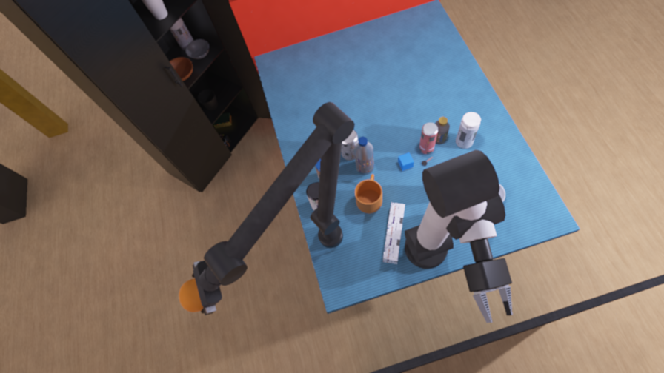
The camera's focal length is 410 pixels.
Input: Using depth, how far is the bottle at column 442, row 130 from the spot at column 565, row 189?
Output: 1.03 m.
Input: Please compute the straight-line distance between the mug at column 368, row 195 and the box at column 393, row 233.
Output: 0.18 m.
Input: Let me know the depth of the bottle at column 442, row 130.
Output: 1.42 m.
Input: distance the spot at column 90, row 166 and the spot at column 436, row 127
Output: 2.10 m.
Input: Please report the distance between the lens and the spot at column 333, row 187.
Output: 1.06 m.
